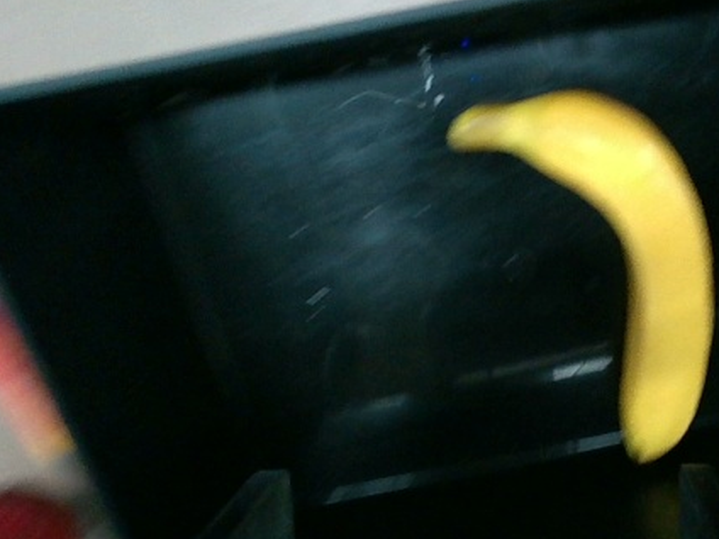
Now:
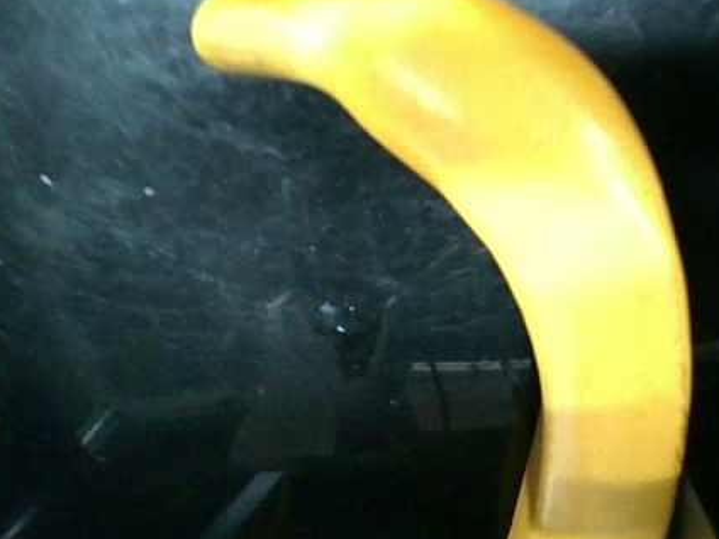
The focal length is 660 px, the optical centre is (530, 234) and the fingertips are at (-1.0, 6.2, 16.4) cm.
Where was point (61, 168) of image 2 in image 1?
[372, 208]
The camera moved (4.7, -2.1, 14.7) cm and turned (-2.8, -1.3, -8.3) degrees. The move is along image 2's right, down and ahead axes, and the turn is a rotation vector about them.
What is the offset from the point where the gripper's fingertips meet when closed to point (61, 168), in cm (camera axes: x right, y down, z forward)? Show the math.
Same point in image 1: (372, 208)
Lens distortion: small
Without the rotation = (372, 208) rotated by (2.8, 1.3, 8.3) degrees = (395, 154)
Parallax in x = 395 − 61 = 334 px
Pixels from centre = 395 − 530 = -135 px
Depth = (focal length × move right − pixels from centre × move ahead) / parallax = (660 × 4.7 − (-135) × 14.7) / 334 = (3102 − (-1984.5)) / 334 = 5086.5 / 334 = 15.2 cm
Right of the camera = (x − centre x) × depth / focal length = (61 − 530) × 15.2 / 660 = -10.8 cm
Down from the camera = (y − centre y) × depth / focal length = (168 − 234) × 15.2 / 660 = -1.5 cm
Offset = (right, down, depth) − fingertips = (-10.8, -1.5, 15.2) − (-1.0, 6.2, 16.4) = (-9.8, -7.7, -1.2) cm
Is that point where the fingertips would close? no
